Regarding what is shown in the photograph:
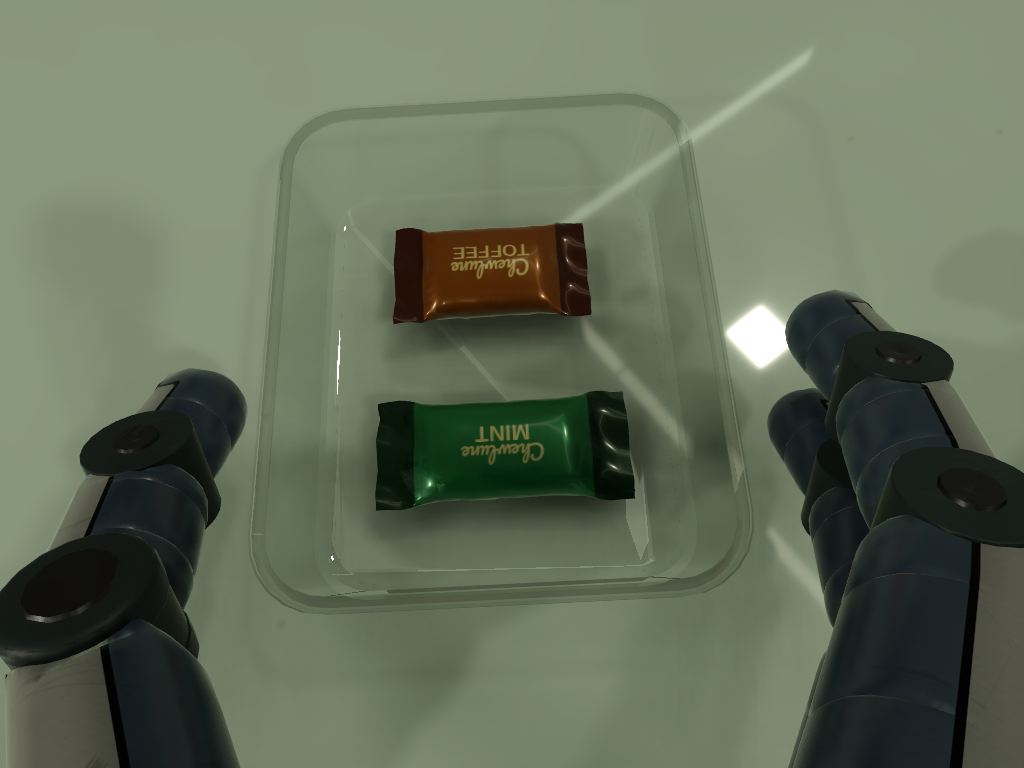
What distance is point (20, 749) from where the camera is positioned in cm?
6.1

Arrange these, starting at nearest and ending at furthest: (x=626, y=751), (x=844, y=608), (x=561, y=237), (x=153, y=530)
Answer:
(x=844, y=608) → (x=153, y=530) → (x=626, y=751) → (x=561, y=237)

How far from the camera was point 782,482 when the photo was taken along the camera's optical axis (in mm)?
139

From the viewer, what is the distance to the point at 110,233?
0.539 ft

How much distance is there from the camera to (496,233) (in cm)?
14.6

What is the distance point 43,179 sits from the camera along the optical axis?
170mm

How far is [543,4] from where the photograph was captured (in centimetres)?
18.5

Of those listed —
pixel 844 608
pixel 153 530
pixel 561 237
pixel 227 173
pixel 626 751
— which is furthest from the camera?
pixel 227 173

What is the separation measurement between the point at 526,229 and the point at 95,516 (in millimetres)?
97

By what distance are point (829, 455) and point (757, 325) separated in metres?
0.053

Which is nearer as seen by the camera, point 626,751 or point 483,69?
point 626,751

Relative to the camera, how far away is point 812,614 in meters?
0.131

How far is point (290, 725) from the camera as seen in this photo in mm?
127

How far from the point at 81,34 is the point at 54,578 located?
17.6 cm

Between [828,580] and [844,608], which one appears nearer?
[844,608]

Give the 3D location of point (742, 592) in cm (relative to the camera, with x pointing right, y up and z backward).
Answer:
(4.5, -4.1, -13.2)

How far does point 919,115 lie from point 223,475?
7.37 inches

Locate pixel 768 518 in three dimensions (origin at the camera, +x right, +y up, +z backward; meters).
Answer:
(0.052, -0.027, -0.137)

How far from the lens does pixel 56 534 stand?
0.279ft

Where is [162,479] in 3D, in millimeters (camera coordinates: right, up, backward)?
(-48, -13, -93)

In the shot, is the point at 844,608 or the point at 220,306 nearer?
the point at 844,608

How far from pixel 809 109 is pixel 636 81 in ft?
0.145

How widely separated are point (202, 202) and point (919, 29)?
0.191 meters
